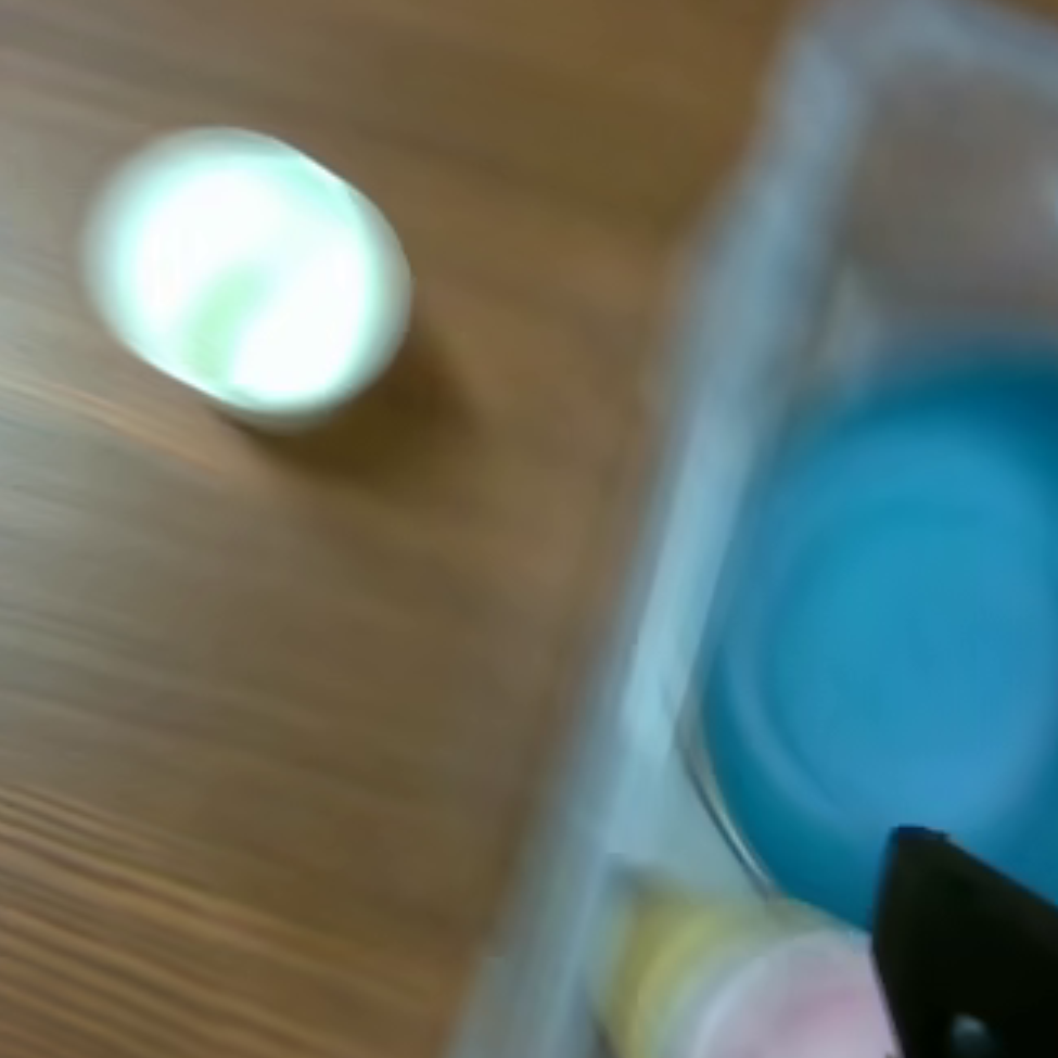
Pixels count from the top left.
Suppose the fingers open to 4 centimeters. Is the small pale green cup at (242,275) narrow enough to slip between them?
a) Yes
b) No
Answer:
b
Using the small pale green cup at (242,275) as the origin, is the blue bowl at (1004,649) up or down along the image's vertical axis?
a) up
b) down
Answer:
b
Seen from the wrist camera, is moving the blue bowl at (1004,649) toward the pink cup at (789,1007) a move to the right or to the left?
a) right
b) left
Answer:
b
With the pink cup at (789,1007) as the destination, does the blue bowl at (1004,649) travel closer to the camera or farther from the camera?
a) closer
b) farther
Answer:
a
Does the small pale green cup at (242,275) have to shift right or left so it's in the horizontal middle of the photo?
a) left
b) right
Answer:
b
